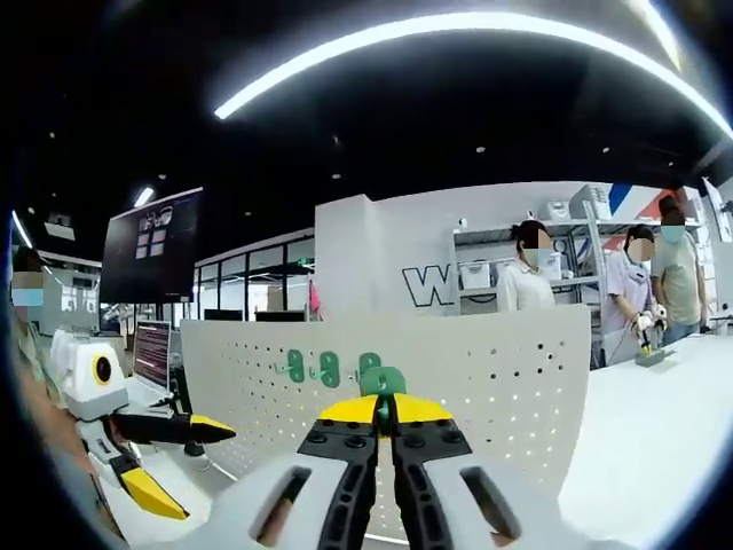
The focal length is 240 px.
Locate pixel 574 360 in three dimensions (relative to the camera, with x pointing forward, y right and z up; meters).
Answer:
(0.183, 0.204, -0.083)

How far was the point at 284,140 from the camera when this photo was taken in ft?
6.729

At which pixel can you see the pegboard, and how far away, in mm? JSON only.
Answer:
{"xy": [481, 367], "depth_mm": 217}

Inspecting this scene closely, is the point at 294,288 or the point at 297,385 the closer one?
the point at 297,385

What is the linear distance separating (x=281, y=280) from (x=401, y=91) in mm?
3450

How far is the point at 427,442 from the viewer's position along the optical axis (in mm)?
65

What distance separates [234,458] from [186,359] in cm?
24.1

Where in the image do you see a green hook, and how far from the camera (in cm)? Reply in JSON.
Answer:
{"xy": [384, 379], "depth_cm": 12.3}

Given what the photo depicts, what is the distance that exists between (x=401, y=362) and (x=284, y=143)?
2598 mm

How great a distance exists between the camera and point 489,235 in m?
2.226

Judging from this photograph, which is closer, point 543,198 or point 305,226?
point 543,198

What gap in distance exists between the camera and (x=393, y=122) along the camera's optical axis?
1.947 m

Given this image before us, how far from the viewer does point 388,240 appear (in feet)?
9.675

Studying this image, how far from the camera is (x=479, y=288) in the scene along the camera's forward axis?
2.012 m

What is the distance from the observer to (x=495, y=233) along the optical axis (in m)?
2.189

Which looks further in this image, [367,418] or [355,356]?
[355,356]

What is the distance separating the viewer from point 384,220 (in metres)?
3.002

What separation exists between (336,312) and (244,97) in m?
2.396

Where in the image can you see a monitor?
[152, 246]

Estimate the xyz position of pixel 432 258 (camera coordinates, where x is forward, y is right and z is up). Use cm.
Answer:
(274.6, 60.6, 26.0)
